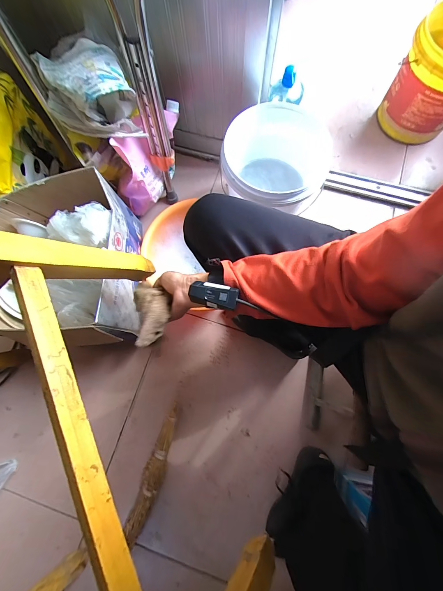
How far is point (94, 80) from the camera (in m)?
0.50
